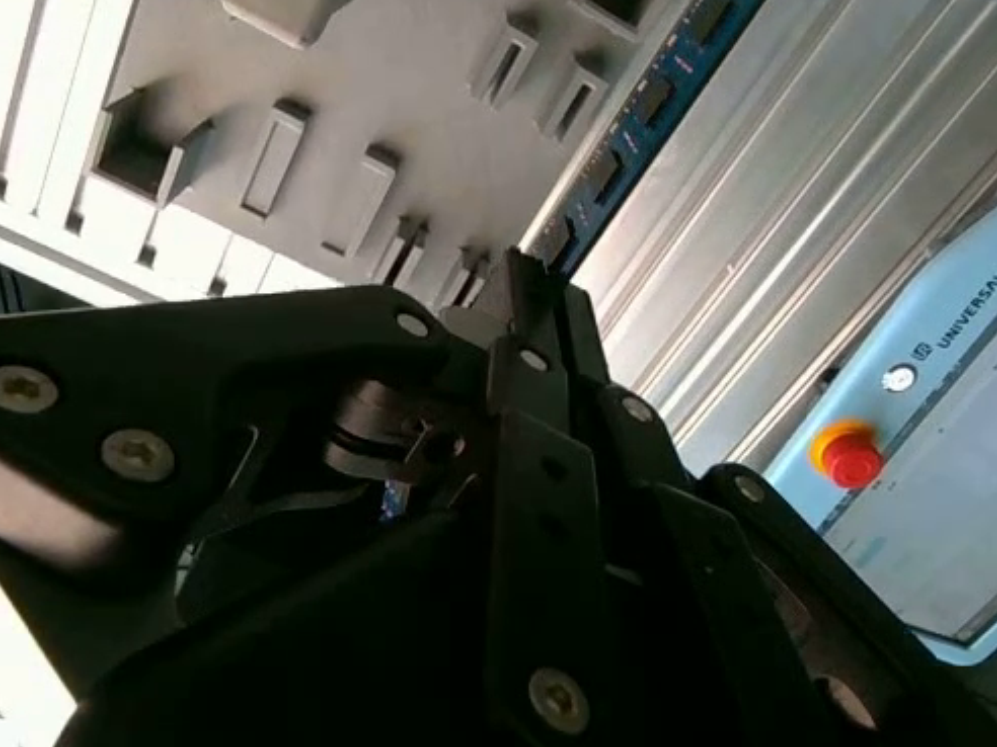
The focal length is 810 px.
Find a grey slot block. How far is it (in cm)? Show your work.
Position in the image: (282, 140)
Edges: (256, 214), (293, 104)
Size in pixels = sqrt((293 - 256)^2 + (214 - 104)^2) = 116 px
Real size: about 5.8 cm
Distance from the camera = focal length * real size / size in pixels = 810 * 5.8 / 116 = 40.5 cm
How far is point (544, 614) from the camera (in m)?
0.075
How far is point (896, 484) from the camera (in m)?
0.460
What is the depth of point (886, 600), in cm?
50.8
